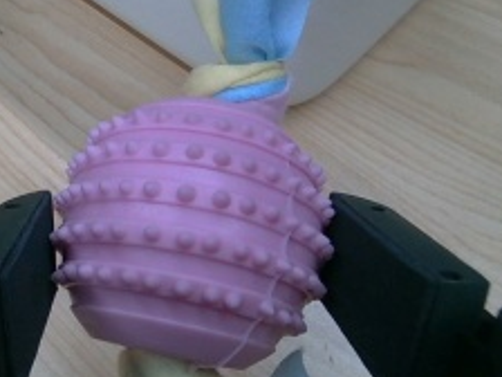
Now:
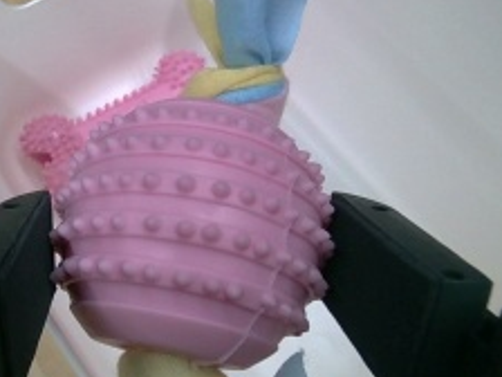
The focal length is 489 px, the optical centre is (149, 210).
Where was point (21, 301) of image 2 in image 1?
on the gripper
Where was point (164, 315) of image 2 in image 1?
moved
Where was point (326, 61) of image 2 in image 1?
out of view
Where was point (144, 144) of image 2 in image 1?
moved
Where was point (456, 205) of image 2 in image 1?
out of view
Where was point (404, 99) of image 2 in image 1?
out of view
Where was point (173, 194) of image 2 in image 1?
moved
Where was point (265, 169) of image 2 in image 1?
moved
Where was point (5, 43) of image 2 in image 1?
out of view
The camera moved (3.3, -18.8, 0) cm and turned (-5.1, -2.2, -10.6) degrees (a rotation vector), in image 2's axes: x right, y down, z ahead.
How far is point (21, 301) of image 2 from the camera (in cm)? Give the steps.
In image 1: it moves with the camera, so can't triangulate
Estimated depth: about 7.8 cm
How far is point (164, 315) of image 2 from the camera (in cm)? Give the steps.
In image 1: it moved, so can't triangulate
Estimated depth: about 7.8 cm
